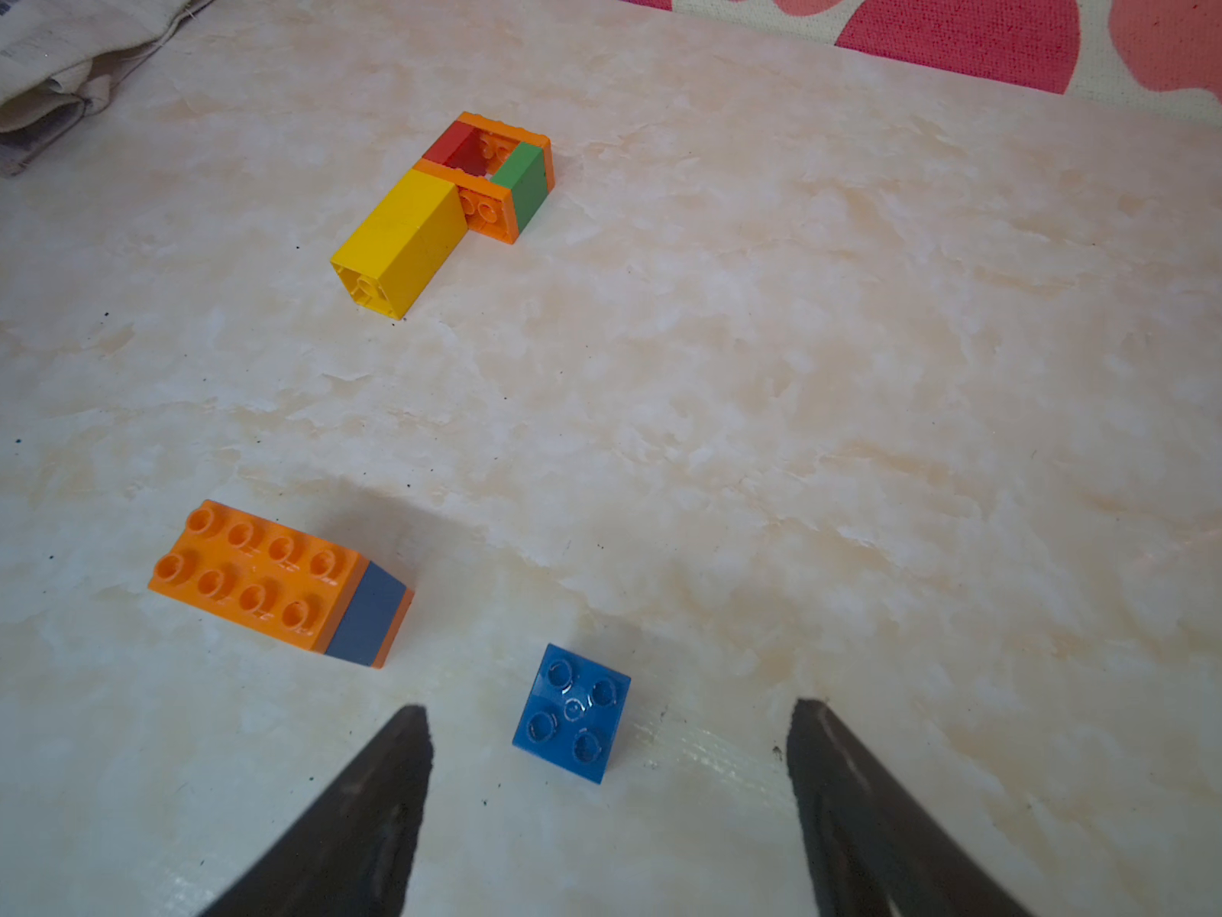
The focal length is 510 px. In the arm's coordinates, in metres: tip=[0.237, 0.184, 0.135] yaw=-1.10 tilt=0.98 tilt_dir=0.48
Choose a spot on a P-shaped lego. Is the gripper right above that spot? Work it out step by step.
P-shaped lego: at (447, 208)
Going straight down, the gripper lands at: (609, 745)
Error right in the picture ≈ -0.100 m
Error up in the picture ≈ 0.258 m
Picture right, in the arm's axes = (cos(yaw), sin(yaw)) = (cos(-1.10), sin(-1.10)) = (0.454, -0.891)
Picture up, in the arm's axes = (-sin(yaw), cos(yaw)) = (0.891, 0.454)
Move = error right * picture right + error up * picture up = -0.100 * (0.454, -0.891) + 0.258 * (0.891, 0.454) = (0.184, 0.206) m
New position = tip + move = (0.237, 0.184) + (0.184, 0.206) = (0.421, 0.390) m
Length of the move = sqrt(0.184^2 + 0.206^2) = 0.276 m
Lined up (within 0.02 m)? 0.276 >= 0.02, so no
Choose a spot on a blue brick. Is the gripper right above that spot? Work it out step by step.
Blue brick: at (573, 712)
Going straight down, the gripper lands at: (609, 745)
Error right in the picture ≈ -0.012 m
Error up in the picture ≈ 0.009 m
Picture right, in the arm's axes = (cos(yaw), sin(yaw)) = (cos(-1.10), sin(-1.10)) = (0.454, -0.891)
Picture up, in the arm's axes = (-sin(yaw), cos(yaw)) = (0.891, 0.454)
Move = error right * picture right + error up * picture up = -0.012 * (0.454, -0.891) + 0.009 * (0.891, 0.454) = (0.003, 0.015) m
New position = tip + move = (0.237, 0.184) + (0.003, 0.015) = (0.240, 0.199) m
Length of the move = sqrt(0.003^2 + 0.015^2) = 0.015 m
Lined up (within 0.02 m)? 0.015 < 0.02, so yes
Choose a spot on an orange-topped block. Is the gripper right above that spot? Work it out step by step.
Orange-topped block: at (275, 578)
Going straight down, the gripper lands at: (609, 745)
Error right in the picture ≈ -0.116 m
Error up in the picture ≈ 0.044 m
Picture right, in the arm's axes = (cos(yaw), sin(yaw)) = (cos(-1.10), sin(-1.10)) = (0.454, -0.891)
Picture up, in the arm's axes = (-sin(yaw), cos(yaw)) = (0.891, 0.454)
Move = error right * picture right + error up * picture up = -0.116 * (0.454, -0.891) + 0.044 * (0.891, 0.454) = (-0.013, 0.123) m
New position = tip + move = (0.237, 0.184) + (-0.013, 0.123) = (0.224, 0.307) m
Length of the move = sqrt((-0.013)^2 + 0.123^2) = 0.124 m
Lined up (within 0.02 m)? 0.124 >= 0.02, so no
